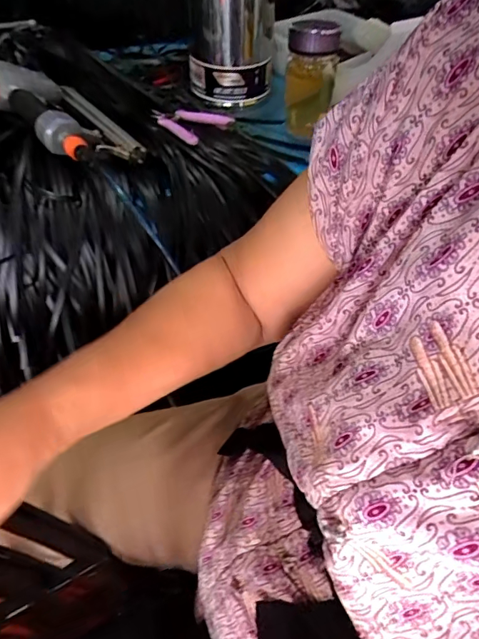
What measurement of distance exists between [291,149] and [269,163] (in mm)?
51

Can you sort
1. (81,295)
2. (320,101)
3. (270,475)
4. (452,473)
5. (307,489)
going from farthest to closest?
(320,101), (81,295), (270,475), (307,489), (452,473)

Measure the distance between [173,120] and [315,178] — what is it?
54.2cm

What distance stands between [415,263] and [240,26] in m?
0.710

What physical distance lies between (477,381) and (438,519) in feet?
0.190

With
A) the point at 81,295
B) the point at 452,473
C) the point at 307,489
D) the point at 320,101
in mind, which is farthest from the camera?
the point at 320,101

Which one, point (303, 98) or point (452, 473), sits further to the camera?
point (303, 98)

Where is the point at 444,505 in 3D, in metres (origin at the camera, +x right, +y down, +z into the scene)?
(0.082, 0.075, 0.182)

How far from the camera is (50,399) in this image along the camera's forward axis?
24.6 cm

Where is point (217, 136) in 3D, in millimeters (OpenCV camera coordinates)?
(-36, -300, 739)

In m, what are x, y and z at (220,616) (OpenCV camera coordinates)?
(-0.014, 0.229, 0.352)

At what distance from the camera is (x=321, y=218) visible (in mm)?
283

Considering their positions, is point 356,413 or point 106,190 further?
point 106,190

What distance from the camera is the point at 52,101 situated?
706mm

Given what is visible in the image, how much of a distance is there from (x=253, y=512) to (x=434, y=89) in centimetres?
28.8

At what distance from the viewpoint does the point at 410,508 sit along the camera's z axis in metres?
0.190

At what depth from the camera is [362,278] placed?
24.9 centimetres

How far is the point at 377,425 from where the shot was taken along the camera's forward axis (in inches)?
8.14

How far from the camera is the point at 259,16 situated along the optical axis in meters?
0.777

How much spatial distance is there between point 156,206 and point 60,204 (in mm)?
134

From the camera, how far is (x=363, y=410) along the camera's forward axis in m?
0.215

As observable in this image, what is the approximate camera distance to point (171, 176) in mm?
664

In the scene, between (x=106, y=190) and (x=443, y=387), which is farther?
(x=106, y=190)
